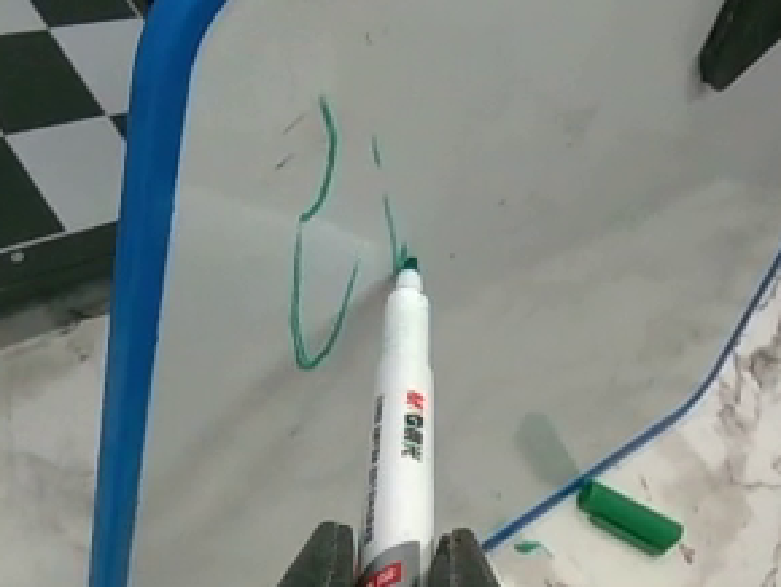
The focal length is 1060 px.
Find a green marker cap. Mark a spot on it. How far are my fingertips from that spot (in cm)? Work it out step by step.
Where the fingertips would meet: at (400, 555), depth ~ 14.9 cm
Green marker cap: at (628, 518), depth ~ 38.7 cm
Forward = object depth - fingertip depth = 38.7 - 14.9 = 23.8 cm
Right of the fingertips ~ 7.3 cm
Down from the fingertips ~ 1.6 cm
Distance = sqrt(forward**2 + right**2 + down**2) = sqrt(23.8**2 + 7.3**2 + 1.6**2) = 24.9 cm
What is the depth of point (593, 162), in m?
0.232
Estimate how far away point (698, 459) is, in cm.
43.8
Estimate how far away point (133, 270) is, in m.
0.147
